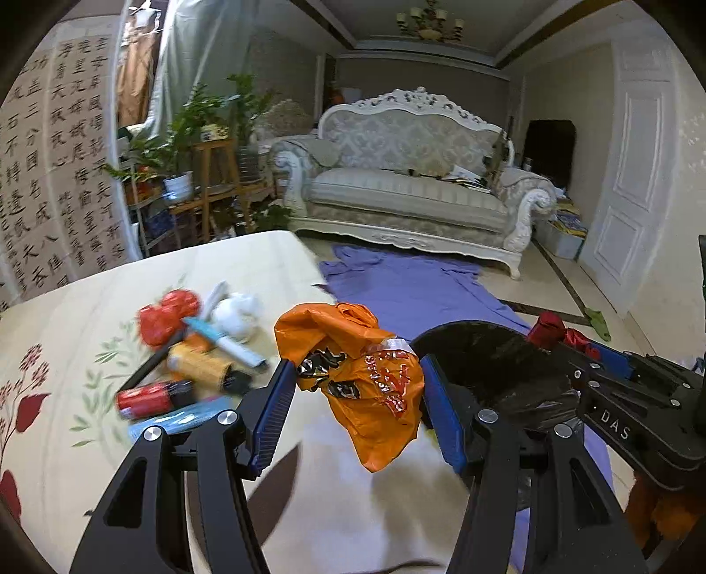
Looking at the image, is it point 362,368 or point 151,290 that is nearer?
point 362,368

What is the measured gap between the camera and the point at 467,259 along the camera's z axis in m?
1.711

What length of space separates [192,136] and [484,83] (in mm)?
5041

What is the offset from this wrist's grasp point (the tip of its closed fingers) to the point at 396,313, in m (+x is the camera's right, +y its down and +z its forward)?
(0.183, 0.042, 1.108)

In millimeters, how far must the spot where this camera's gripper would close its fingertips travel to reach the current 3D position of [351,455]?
71

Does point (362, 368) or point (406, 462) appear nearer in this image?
point (362, 368)

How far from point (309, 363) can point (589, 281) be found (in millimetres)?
2632

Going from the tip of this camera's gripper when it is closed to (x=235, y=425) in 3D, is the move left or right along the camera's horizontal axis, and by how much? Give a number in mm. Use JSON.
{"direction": "left", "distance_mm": 36}

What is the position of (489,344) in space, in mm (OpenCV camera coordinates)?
(201, 72, 373)

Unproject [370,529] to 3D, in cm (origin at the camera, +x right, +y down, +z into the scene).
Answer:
(0.8, 13.3, 11.3)

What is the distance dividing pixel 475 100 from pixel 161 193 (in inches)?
199.92

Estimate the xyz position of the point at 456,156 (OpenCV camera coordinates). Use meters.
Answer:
(0.773, -1.096, 1.807)

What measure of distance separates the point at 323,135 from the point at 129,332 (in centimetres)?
231.5

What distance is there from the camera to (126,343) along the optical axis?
206 millimetres

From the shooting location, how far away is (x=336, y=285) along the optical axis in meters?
1.401

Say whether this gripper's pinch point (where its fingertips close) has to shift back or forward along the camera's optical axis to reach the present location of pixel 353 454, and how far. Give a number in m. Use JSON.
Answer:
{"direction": "forward", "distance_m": 0.024}

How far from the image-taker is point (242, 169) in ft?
4.038

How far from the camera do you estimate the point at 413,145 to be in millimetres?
1842

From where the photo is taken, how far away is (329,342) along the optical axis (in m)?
0.115

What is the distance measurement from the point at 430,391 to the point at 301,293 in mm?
217

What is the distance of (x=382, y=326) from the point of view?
3.821ft

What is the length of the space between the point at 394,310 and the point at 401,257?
0.522 metres

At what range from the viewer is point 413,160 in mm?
1883

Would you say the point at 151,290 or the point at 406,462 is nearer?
the point at 406,462

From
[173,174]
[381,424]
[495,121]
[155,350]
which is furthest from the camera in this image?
[495,121]

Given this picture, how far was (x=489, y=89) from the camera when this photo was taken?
3.422m

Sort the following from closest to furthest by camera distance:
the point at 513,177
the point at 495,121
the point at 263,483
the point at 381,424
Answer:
1. the point at 381,424
2. the point at 263,483
3. the point at 513,177
4. the point at 495,121
